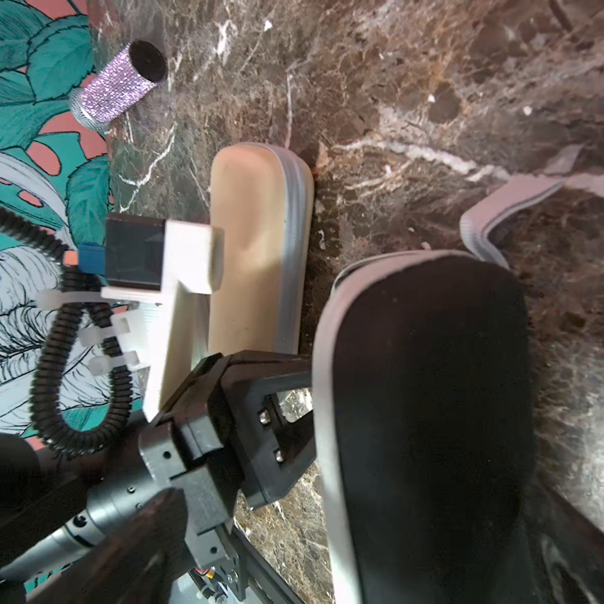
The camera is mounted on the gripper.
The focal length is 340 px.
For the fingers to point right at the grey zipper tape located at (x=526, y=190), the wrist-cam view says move up.
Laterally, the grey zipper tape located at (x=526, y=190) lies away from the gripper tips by seven centimetres to the right.
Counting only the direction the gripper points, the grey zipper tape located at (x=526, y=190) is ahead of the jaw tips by nine centimetres.
